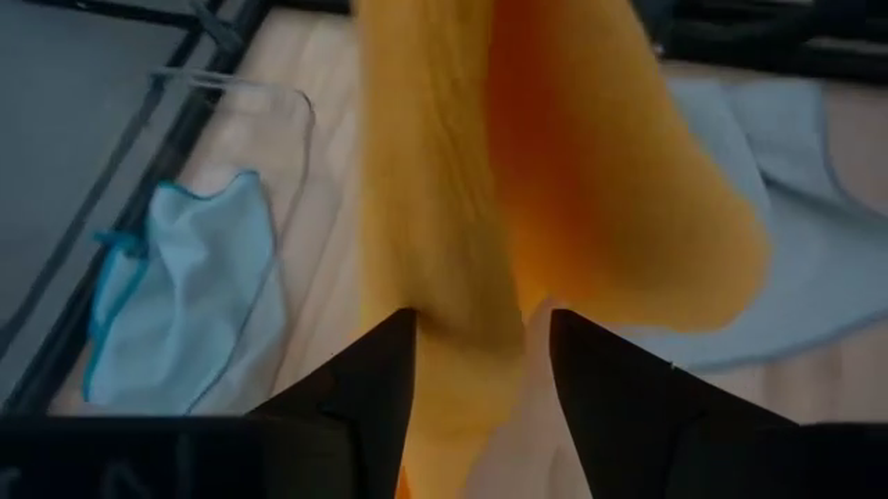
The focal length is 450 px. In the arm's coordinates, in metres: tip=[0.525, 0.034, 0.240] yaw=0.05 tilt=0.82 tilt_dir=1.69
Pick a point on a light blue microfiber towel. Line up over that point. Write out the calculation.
Light blue microfiber towel: pixel (189, 312)
Where the gripper would land: (488, 343)
Gap right in the image: about -0.217 m
Gap up in the image: about 0.078 m
Image right, in the arm's axes = (cos(yaw), sin(yaw)) = (cos(0.05), sin(0.05)) = (0.999, 0.050)
Image up, in the arm's axes = (-sin(yaw), cos(yaw)) = (-0.050, 0.999)
Move = gap right * image right + gap up * image up = -0.217 * (0.999, 0.050) + 0.078 * (-0.050, 0.999) = (-0.221, 0.067) m
Target = tip + move = (0.525, 0.034) + (-0.221, 0.067) = (0.304, 0.101) m
Distance to move = sqrt((-0.221)^2 + 0.067^2) = 0.231 m
Lined up to begin with (within 0.02 m)? 0.231 >= 0.02, so no
